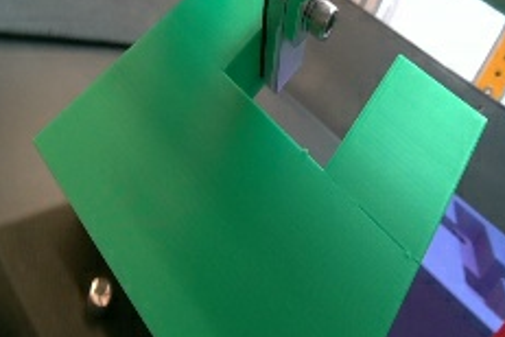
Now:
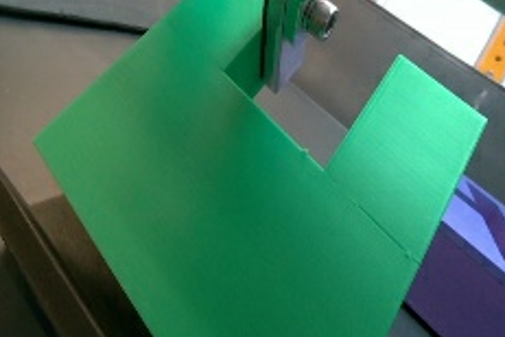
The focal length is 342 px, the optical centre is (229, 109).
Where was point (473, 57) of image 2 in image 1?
[471, 74]
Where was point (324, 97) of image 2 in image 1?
[320, 109]
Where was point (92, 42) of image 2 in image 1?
[80, 61]
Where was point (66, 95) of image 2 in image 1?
[44, 116]
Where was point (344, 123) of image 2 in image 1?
[339, 135]
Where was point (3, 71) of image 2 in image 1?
out of view
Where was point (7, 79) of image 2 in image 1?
out of view
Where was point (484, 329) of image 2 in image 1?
out of view
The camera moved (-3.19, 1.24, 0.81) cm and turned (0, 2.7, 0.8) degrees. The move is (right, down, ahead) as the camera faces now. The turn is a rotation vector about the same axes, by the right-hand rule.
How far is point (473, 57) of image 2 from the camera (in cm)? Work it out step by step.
Same point in image 1: (471, 74)
Lens distortion: small, but non-square pixels can throw off triangulation
Depth by eye ≈ 53.8 cm
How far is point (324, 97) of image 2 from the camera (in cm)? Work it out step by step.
Same point in image 1: (320, 109)
Lens distortion: small
Without the rotation = (320, 109) rotated by (0, -2.7, -0.8) degrees = (303, 108)
Shift in x = 303 - 324 = -21 px
Pixels from centre = 303 - 229 = 74 px
Depth = (focal length · move right - pixels from centre · move ahead) / shift = (342 · (-3.19) - 74 · 0.81) / (-21) = (-1090.98 - 59.94) / (-21) = -1150.92 / (-21) = 54.8 cm
